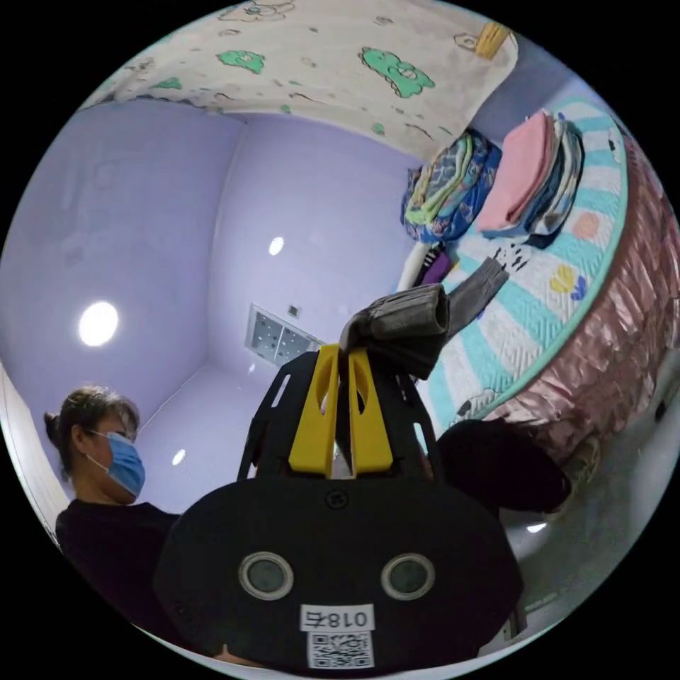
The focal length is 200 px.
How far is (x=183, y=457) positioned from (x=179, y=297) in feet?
7.86

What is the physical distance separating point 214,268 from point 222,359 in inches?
72.12

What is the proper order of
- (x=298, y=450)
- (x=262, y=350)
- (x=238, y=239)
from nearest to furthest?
(x=298, y=450) → (x=238, y=239) → (x=262, y=350)

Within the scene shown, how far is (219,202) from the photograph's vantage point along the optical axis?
6.359ft

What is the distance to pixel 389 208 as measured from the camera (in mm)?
1743

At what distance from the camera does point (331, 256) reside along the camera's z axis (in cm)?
214.8

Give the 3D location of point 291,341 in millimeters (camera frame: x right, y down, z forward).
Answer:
(-694, -75, 2946)

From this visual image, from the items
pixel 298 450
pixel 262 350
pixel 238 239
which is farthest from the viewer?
pixel 262 350

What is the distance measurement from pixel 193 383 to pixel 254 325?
5.888 ft

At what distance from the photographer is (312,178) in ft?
5.59

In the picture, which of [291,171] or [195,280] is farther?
[195,280]

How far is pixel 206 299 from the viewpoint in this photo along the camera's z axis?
109.40 inches

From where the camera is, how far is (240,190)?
1.86 m

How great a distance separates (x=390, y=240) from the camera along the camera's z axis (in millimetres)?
1921

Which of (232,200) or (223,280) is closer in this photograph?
(232,200)

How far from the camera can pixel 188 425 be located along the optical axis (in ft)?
8.72

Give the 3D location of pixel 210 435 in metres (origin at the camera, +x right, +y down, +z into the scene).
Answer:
(-2.082, 1.447, 2.698)

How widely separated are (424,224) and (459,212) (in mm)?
368

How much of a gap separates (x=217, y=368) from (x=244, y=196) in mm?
3112

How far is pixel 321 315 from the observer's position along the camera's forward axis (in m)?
2.58

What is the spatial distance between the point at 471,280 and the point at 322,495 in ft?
2.67

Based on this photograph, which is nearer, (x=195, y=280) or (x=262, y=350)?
(x=195, y=280)

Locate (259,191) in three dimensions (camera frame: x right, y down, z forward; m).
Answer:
(-0.925, -1.827, 1.852)
